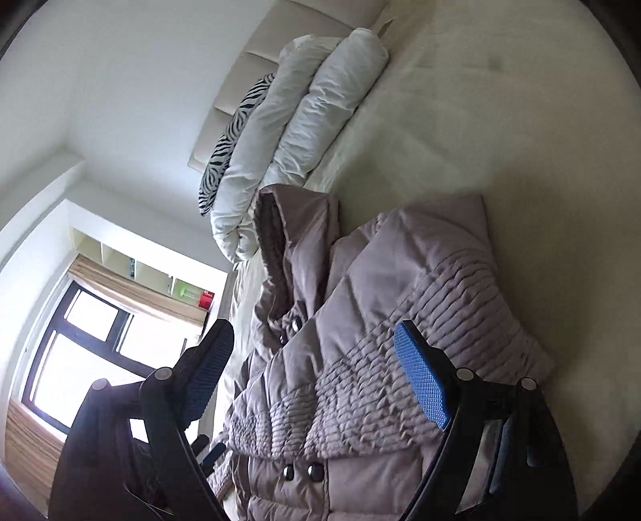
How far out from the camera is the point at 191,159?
5.321 feet

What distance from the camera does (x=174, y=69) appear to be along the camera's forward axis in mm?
1174

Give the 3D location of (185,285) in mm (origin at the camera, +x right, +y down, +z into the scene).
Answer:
(-1271, 300, 2237)

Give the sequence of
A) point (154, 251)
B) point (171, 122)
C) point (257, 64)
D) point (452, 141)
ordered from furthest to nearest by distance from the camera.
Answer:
point (154, 251)
point (171, 122)
point (257, 64)
point (452, 141)

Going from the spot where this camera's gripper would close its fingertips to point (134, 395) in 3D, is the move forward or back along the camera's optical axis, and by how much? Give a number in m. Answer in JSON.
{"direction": "back", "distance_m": 0.072}

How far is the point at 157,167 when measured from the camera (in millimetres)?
1694

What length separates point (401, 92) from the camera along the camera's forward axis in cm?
35.8

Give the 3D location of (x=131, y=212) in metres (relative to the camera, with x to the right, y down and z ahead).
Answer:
(-1.633, -0.391, 1.774)

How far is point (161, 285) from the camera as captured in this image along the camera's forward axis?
85.90 inches

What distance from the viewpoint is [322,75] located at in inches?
20.74

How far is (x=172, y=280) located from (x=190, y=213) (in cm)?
72.5

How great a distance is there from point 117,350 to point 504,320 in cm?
275.1

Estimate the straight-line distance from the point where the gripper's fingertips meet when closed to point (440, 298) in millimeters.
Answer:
76

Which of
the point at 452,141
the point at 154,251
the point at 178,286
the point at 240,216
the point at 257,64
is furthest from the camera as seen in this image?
the point at 178,286

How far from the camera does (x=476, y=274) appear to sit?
0.119 metres

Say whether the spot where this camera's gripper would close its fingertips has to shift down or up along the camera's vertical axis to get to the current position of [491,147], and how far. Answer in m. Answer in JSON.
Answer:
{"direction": "up", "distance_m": 0.135}

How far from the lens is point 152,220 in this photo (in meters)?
1.866

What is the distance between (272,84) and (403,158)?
0.526 m

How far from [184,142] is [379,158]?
179.1 cm

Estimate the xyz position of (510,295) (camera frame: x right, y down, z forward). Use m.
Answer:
(0.132, 0.026, 0.122)

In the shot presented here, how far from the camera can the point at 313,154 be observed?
676mm

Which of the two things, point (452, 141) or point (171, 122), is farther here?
point (171, 122)

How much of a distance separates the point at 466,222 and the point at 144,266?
2677 millimetres

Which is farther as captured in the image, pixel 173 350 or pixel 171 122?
pixel 173 350

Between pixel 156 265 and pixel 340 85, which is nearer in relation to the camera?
pixel 340 85

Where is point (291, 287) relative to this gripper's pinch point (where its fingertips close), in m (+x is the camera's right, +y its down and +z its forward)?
(-0.035, 0.017, 0.284)

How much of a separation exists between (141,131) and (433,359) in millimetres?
2257
